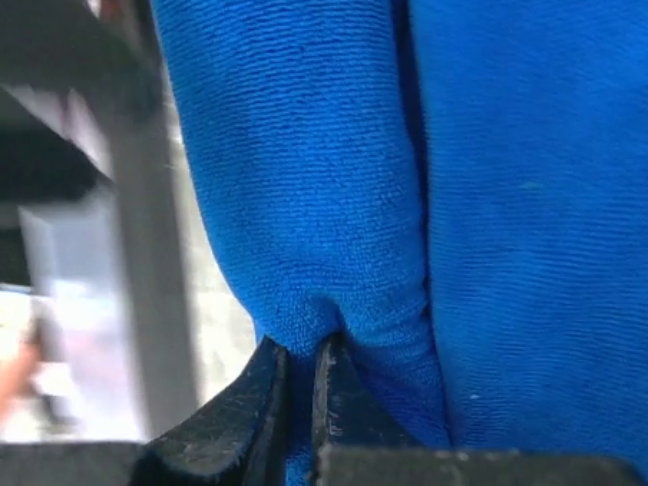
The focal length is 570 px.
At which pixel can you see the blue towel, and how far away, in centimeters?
(546, 218), 11.2 centimeters

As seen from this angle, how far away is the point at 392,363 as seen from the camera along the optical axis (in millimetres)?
135

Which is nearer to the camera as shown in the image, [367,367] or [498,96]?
[498,96]

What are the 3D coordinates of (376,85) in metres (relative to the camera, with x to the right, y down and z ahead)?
(0.011, -0.034, 0.122)

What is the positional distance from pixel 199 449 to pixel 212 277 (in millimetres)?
215

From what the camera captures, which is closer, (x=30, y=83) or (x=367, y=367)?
(x=30, y=83)

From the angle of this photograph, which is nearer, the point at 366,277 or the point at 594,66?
the point at 594,66

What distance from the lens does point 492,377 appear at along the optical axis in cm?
12.7

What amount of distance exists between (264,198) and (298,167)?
0.035 ft

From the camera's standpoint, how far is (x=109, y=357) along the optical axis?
0.51 metres

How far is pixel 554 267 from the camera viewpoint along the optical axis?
11.3 centimetres

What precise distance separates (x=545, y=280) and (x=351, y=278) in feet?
0.13

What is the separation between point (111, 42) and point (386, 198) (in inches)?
2.46

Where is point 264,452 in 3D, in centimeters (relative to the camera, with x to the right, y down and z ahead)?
(-0.8, 2.7, 7.1)

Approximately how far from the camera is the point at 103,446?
3.3cm

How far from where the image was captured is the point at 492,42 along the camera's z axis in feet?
0.37

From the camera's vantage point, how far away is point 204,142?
0.12 m

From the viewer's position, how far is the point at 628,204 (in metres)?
0.10
